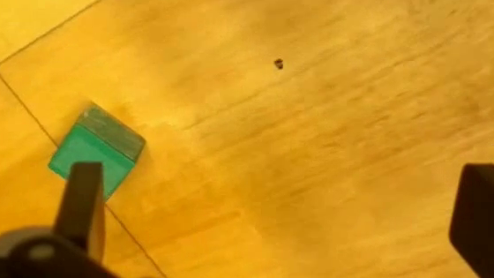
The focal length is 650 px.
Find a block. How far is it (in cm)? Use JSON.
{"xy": [97, 144], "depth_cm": 36.2}
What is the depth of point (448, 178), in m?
0.35
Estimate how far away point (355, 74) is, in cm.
33.6
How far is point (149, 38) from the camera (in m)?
0.35
